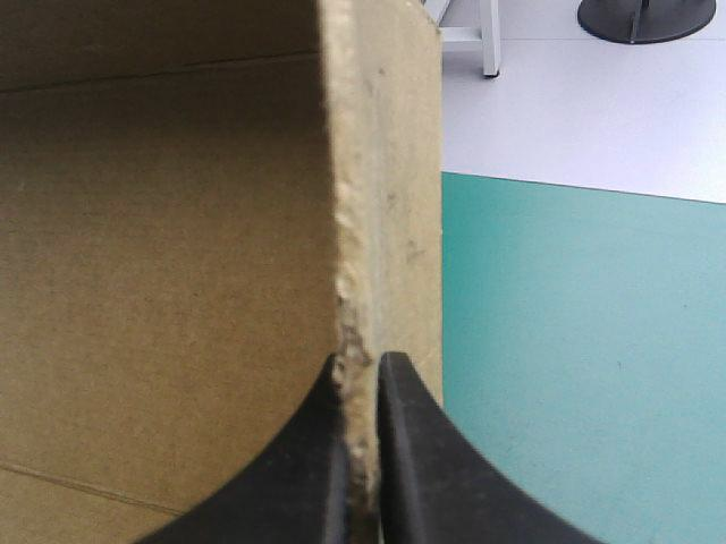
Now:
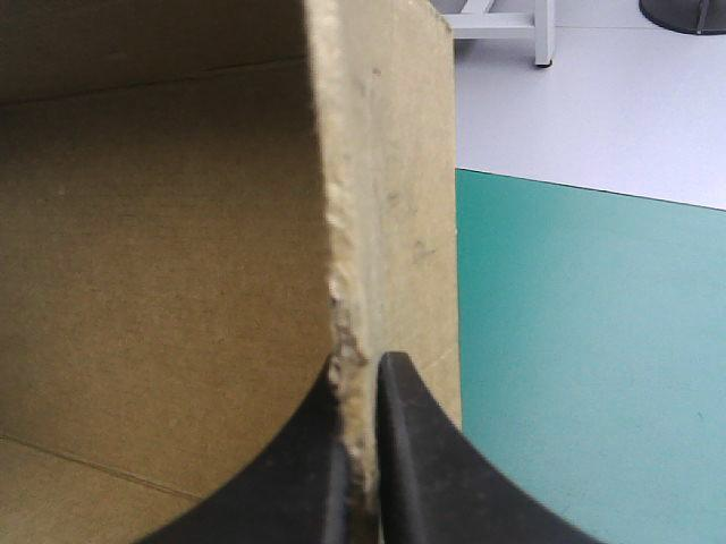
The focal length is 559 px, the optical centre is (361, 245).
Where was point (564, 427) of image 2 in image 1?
[504, 381]
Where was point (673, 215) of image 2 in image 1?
[592, 199]
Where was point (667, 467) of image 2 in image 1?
[590, 406]
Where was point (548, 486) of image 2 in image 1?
[492, 430]
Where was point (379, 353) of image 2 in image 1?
moved
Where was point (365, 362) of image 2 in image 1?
moved
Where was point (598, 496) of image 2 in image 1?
[533, 435]
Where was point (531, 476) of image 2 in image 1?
[477, 423]
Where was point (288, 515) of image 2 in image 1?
on the gripper
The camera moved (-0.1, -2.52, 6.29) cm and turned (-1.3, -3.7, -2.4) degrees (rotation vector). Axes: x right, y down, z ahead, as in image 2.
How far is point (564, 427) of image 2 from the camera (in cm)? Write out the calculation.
Same point in image 1: (504, 381)
Lens distortion: small
Without the rotation = (504, 381) rotated by (1.3, 3.7, 2.4) degrees = (537, 377)
Shift in y = 377 - 427 = -50 px
Pixels from centre = 377 - 245 = 132 px
Depth = (focal length * move down - pixels from centre * move ahead) / shift = (559 * (-2.52) - 132 * 6.29) / (-50) = (-1408.68 - 830.28) / (-50) = -2238.96 / (-50) = 44.8 cm
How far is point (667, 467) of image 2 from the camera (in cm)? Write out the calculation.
Same point in image 1: (590, 406)
Lens distortion: small
Without the rotation = (590, 406) rotated by (1.3, 3.7, 2.4) degrees = (625, 407)
Shift in y = 407 - 467 = -60 px
Pixels from centre = 407 - 245 = 162 px
Depth = (focal length * move down - pixels from centre * move ahead) / shift = (559 * (-2.52) - 162 * 6.29) / (-60) = (-1408.68 - 1018.98) / (-60) = -2427.66 / (-60) = 40.5 cm
